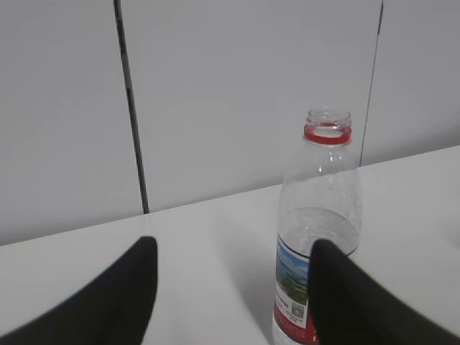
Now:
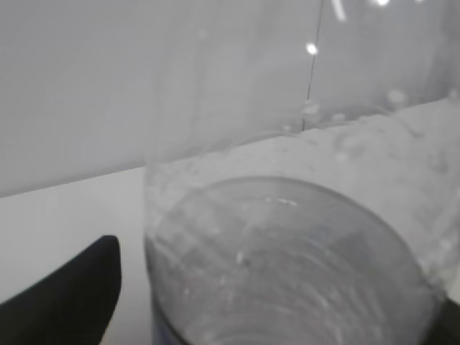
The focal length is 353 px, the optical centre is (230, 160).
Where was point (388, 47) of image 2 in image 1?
[432, 99]
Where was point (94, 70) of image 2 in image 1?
[222, 135]
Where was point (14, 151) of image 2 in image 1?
[178, 182]
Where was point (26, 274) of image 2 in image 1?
[196, 249]
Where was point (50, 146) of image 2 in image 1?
[196, 179]
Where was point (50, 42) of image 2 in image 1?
[201, 122]
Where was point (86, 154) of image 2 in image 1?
[214, 183]
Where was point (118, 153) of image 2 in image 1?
[232, 182]
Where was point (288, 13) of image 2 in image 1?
[345, 87]
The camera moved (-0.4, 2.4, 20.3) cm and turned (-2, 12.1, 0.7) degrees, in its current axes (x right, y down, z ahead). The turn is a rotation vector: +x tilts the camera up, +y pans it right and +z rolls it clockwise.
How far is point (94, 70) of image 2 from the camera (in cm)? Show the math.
Same point in image 1: (222, 135)
Lens distortion: small
Without the rotation = (222, 135) rotated by (2, -12.1, -0.7) degrees = (145, 122)
Parallax in y = 122 − 70 = 52 px
Pixels from centre = 122 − 160 = -38 px
Depth = (focal length × move down − pixels from centre × move ahead) ÷ parallax = (353 × 2.4 − (-38) × 20.3) ÷ 52 = (847.2 − (-771.4)) ÷ 52 = 1618.6 ÷ 52 = 31.1 cm
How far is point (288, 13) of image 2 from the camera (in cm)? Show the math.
Same point in image 1: (345, 87)
Lens distortion: small
Without the rotation = (345, 87) rotated by (2, -12.1, -0.7) degrees = (266, 77)
Parallax in y = 77 − 13 = 64 px
Pixels from centre = 77 − 160 = -83 px
Depth = (focal length × move down − pixels from centre × move ahead) ÷ parallax = (353 × 2.4 − (-83) × 20.3) ÷ 64 = (847.2 − (-1684.9)) ÷ 64 = 2532.1 ÷ 64 = 39.6 cm
